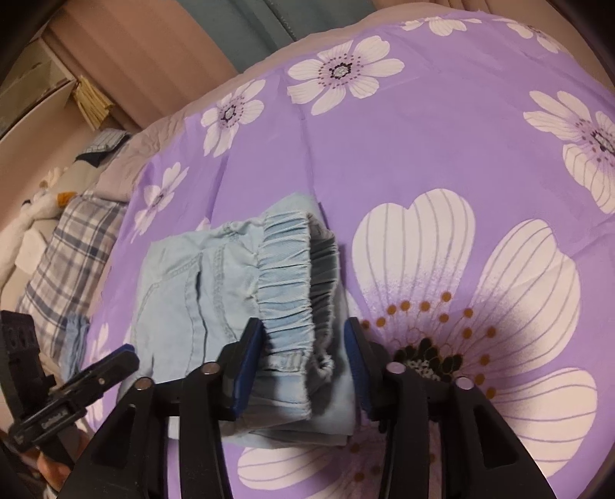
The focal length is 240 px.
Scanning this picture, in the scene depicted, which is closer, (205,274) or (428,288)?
(428,288)

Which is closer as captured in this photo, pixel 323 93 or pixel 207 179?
pixel 323 93

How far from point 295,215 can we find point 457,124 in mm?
204

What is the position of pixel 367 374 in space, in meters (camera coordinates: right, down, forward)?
(0.021, 0.039, 0.074)

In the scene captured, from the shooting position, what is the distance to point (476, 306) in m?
0.102

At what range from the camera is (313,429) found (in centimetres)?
9.5

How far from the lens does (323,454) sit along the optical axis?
0.323 feet

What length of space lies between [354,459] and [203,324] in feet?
0.431

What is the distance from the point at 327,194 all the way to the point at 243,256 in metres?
0.102

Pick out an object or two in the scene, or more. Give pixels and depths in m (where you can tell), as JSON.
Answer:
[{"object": "plaid pillow", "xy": [65, 250]}, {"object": "pants", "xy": [215, 299], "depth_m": 0.155}]

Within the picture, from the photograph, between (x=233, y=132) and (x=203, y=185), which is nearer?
(x=203, y=185)

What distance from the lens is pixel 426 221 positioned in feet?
0.476

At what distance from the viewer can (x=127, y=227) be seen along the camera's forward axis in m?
0.576

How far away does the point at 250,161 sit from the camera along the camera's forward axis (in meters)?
0.341

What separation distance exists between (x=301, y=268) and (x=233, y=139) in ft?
1.529

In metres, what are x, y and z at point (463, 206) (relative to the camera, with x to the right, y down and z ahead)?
(0.109, -0.040, 0.136)

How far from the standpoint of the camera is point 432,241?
0.445 ft

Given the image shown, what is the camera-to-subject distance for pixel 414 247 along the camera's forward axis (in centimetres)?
14.0
